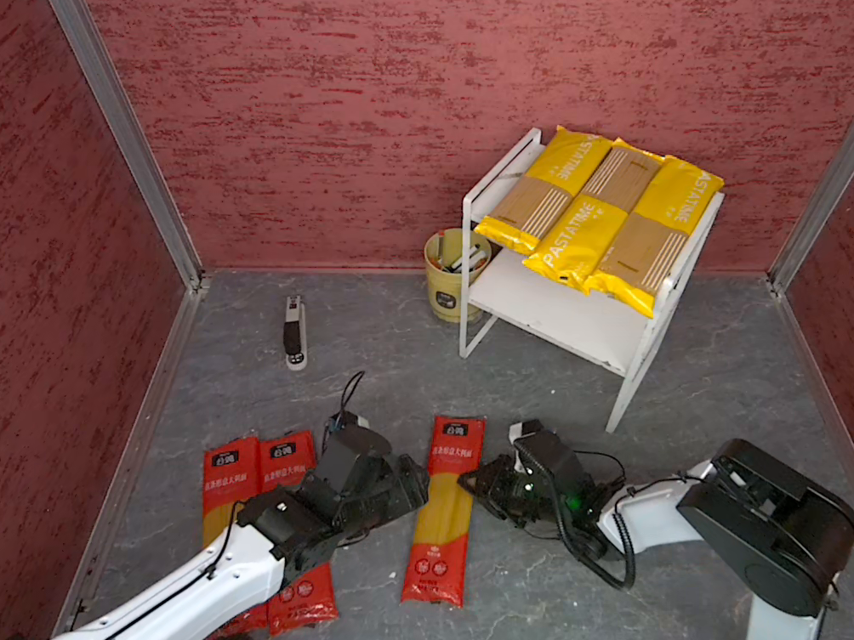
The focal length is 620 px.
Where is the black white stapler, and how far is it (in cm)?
(295, 312), 111.3 cm
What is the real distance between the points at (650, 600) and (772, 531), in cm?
40.5
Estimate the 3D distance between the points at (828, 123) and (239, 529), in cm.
106.0
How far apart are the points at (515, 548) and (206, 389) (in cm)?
58.7
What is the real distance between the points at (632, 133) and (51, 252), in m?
0.89
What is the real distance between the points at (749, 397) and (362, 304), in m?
0.71
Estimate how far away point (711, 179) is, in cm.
86.8
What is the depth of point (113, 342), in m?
1.00
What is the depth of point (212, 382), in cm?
106.5
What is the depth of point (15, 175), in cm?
77.5
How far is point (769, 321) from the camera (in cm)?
118.6
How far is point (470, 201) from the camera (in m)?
0.83
